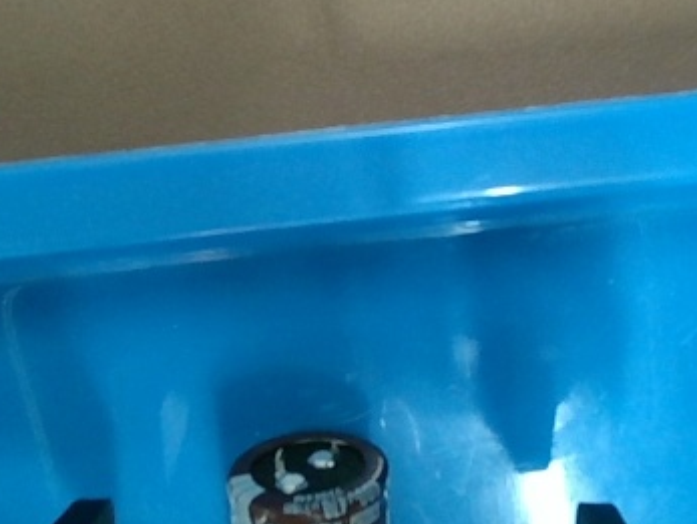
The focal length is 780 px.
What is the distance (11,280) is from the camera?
0.15 m

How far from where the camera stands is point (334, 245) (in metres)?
0.15

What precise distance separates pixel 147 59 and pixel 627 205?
96 mm

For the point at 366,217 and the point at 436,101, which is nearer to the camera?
the point at 366,217

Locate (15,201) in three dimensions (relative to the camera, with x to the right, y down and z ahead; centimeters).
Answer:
(-5.0, -0.9, 12.0)

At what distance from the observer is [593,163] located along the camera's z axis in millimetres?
117

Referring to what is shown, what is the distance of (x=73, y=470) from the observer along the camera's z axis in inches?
6.46

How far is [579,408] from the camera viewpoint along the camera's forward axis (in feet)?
0.52

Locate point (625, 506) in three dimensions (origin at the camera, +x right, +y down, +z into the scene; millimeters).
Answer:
(60, 53, 165)

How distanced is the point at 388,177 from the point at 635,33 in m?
0.06

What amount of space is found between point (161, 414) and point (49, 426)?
0.02 metres

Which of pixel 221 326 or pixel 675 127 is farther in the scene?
pixel 221 326

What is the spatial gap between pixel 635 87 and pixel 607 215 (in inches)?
1.00

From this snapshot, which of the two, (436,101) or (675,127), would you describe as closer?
(675,127)

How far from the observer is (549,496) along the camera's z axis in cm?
16.5

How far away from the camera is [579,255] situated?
15.2 centimetres

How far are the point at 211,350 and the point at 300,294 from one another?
2.1cm

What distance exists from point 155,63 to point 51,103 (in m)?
0.02

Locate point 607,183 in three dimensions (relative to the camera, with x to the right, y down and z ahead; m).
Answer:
(0.040, -0.012, 0.118)

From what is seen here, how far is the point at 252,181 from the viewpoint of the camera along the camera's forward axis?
4.69 inches

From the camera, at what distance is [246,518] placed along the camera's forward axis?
0.14 m
